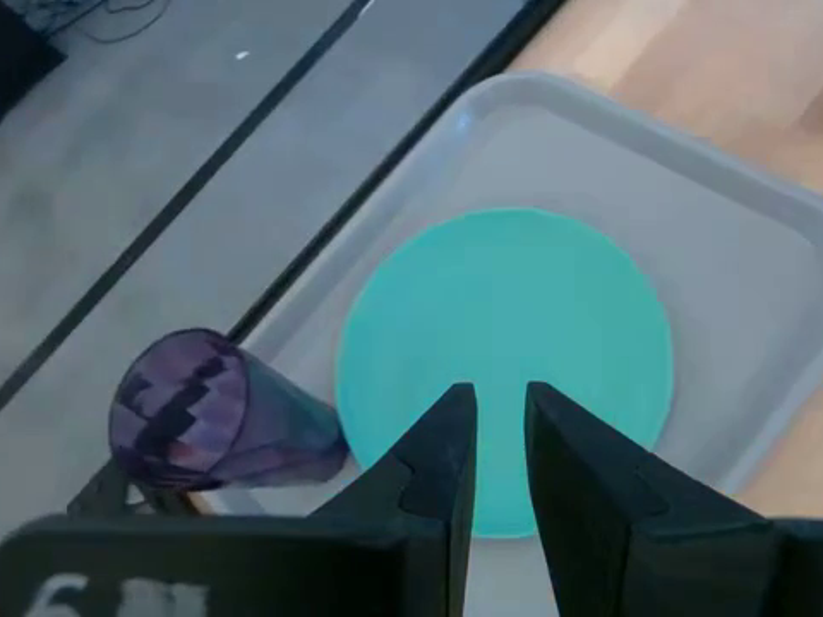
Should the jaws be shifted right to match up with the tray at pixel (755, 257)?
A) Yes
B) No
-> A) Yes
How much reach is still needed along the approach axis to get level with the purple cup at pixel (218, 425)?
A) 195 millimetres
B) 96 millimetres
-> A) 195 millimetres
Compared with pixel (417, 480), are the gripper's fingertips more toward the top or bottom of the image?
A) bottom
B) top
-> B) top
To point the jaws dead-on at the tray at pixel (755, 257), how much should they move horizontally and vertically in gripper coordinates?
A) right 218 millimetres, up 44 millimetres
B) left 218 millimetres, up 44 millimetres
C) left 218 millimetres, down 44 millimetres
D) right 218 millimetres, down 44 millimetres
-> D) right 218 millimetres, down 44 millimetres
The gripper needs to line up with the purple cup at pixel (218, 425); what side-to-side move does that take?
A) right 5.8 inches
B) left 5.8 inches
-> B) left 5.8 inches
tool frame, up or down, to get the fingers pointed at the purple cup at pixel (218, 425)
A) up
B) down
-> B) down
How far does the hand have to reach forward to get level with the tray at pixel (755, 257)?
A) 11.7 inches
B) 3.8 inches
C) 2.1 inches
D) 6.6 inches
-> A) 11.7 inches
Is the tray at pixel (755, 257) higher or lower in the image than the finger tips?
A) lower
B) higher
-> B) higher
